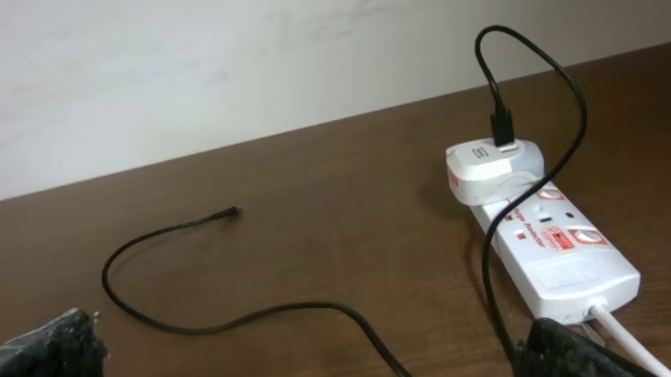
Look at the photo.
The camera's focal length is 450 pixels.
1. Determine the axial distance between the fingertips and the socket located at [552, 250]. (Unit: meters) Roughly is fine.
0.18
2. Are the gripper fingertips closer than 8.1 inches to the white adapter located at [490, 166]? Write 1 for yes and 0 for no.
0
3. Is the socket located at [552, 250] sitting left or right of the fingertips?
right
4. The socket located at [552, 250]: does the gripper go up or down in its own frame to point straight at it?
down
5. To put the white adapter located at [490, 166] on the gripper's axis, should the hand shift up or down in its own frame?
down
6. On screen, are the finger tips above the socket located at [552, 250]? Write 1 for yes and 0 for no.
0
